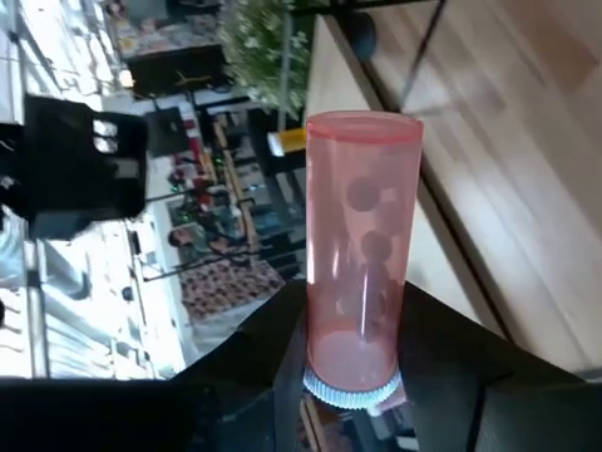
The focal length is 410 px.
<question>How far away does the point at (301, 305) sit from the point where this was shot?</question>
<answer>Approximately 87 millimetres.</answer>
<question>Determine whether the white cap seen at (348, 397) is positioned at a distance of less than 160 millimetres from the camera.</question>
<answer>Yes.</answer>
<question>How much distance lies between the point at (104, 348) and the white cap seen at (348, 397), point to point?</question>
<answer>Approximately 4664 millimetres.</answer>
<question>Checking: how far is the point at (597, 142) from my camera right now?</question>
<answer>Somewhere near 309 millimetres.</answer>
<question>Order the point at (586, 50) and the point at (104, 348) by distance to the camera: which is closest?</question>
<answer>The point at (586, 50) is nearer the lens.</answer>
